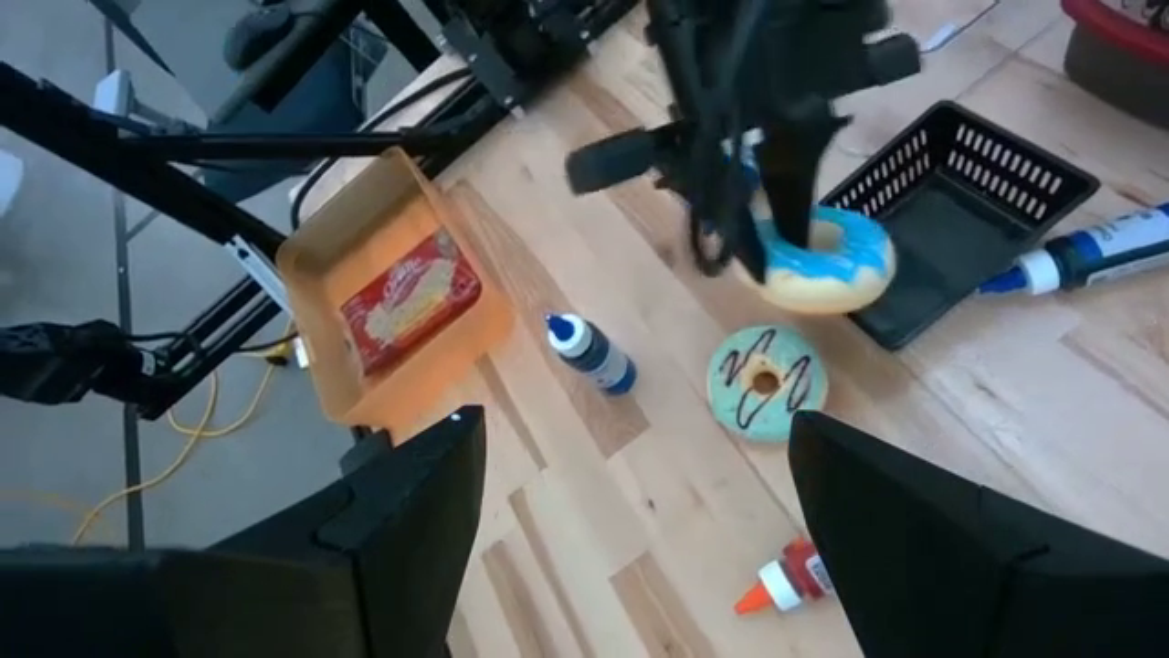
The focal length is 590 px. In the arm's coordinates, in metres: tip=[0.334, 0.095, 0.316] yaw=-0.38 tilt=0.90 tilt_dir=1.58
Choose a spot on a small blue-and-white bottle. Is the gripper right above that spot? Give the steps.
Small blue-and-white bottle: pixel (578, 340)
Spot straight below the gripper: (827, 566)
Gap right in the picture ~ -0.128 m
Gap up in the picture ~ 0.140 m
Picture right, in the arm's axes = (cos(yaw), sin(yaw)) = (cos(-0.38), sin(-0.38)) = (0.929, -0.371)
Picture up, in the arm's axes = (-sin(yaw), cos(yaw)) = (0.371, 0.929)
Move = gap right * picture right + gap up * picture up = -0.128 * (0.929, -0.371) + 0.140 * (0.371, 0.929) = (-0.067, 0.178) m
Goal = tip + move = (0.334, 0.095) + (-0.067, 0.178) = (0.267, 0.273) m
Distance to move = sqrt((-0.067)**2 + 0.178**2) = 0.190 m
Lined up (within 0.02 m)? 0.190 >= 0.02, so no
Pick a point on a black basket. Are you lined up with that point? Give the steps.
Black basket: pixel (963, 189)
Spot straight below the gripper: (827, 566)
Gap right in the picture ~ 0.135 m
Gap up in the picture ~ 0.248 m
Picture right, in the arm's axes = (cos(yaw), sin(yaw)) = (cos(-0.38), sin(-0.38)) = (0.929, -0.371)
Picture up, in the arm's axes = (-sin(yaw), cos(yaw)) = (0.371, 0.929)
Move = gap right * picture right + gap up * picture up = 0.135 * (0.929, -0.371) + 0.248 * (0.371, 0.929) = (0.217, 0.180) m
Goal = tip + move = (0.334, 0.095) + (0.217, 0.180) = (0.551, 0.275) m
Distance to move = sqrt(0.217**2 + 0.180**2) = 0.282 m
Lined up (within 0.02 m)? 0.282 >= 0.02, so no
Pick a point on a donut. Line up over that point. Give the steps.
Donut: pixel (764, 373)
Spot straight below the gripper: (827, 566)
Gap right in the picture ~ -0.019 m
Gap up in the picture ~ 0.126 m
Picture right, in the arm's axes = (cos(yaw), sin(yaw)) = (cos(-0.38), sin(-0.38)) = (0.929, -0.371)
Picture up, in the arm's axes = (-sin(yaw), cos(yaw)) = (0.371, 0.929)
Move = gap right * picture right + gap up * picture up = -0.019 * (0.929, -0.371) + 0.126 * (0.371, 0.929) = (0.029, 0.124) m
Goal = tip + move = (0.334, 0.095) + (0.029, 0.124) = (0.363, 0.219) m
Distance to move = sqrt(0.029**2 + 0.124**2) = 0.127 m
Lined up to begin with (within 0.02 m)? 0.127 >= 0.02, so no
